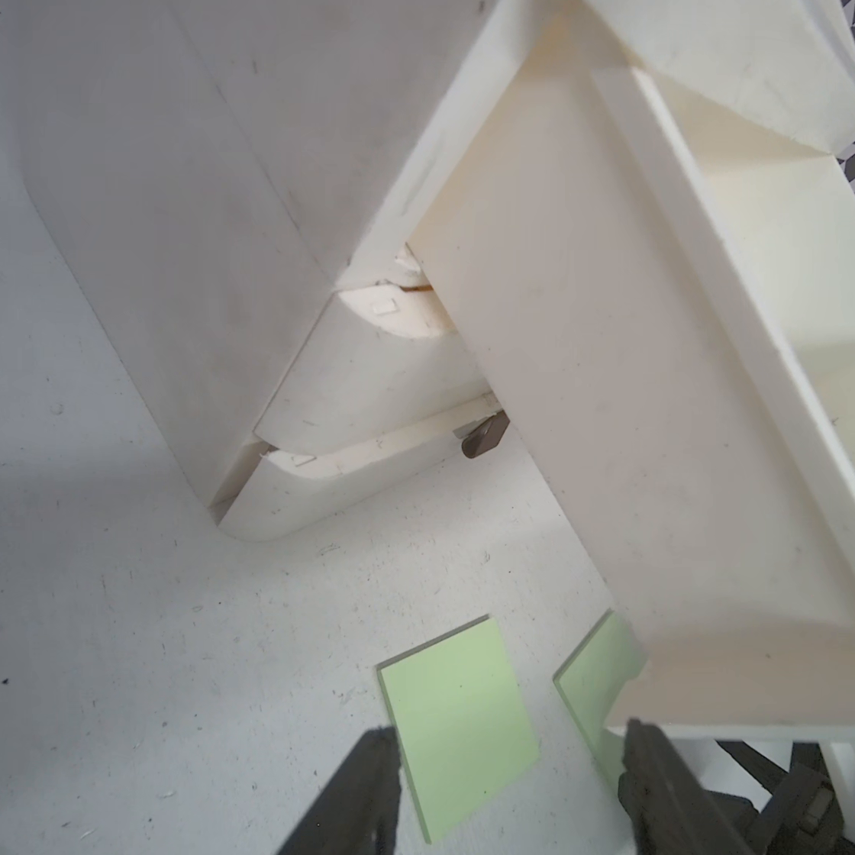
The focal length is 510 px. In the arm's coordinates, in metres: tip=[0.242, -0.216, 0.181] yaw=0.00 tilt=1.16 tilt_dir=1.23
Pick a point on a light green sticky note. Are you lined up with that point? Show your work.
Light green sticky note: pixel (450, 686)
Going straight down, the gripper lands at: (236, 767)
Gap right in the picture: about 0.101 m
Gap up in the picture: about 0.037 m
Picture right, in the arm's axes = (cos(yaw), sin(yaw)) = (cos(0.00), sin(0.00)) = (1.000, 0.000)
Picture up, in the arm's axes = (-sin(yaw), cos(yaw)) = (0.000, 1.000)
Move = gap right * picture right + gap up * picture up = 0.101 * (1.000, 0.000) + 0.037 * (0.000, 1.000) = (0.101, 0.037) m
Goal = tip + move = (0.242, -0.216) + (0.101, 0.037) = (0.343, -0.179) m
Distance to move = sqrt(0.101^2 + 0.037^2) = 0.108 m
Lined up (within 0.02 m)? 0.108 >= 0.02, so no
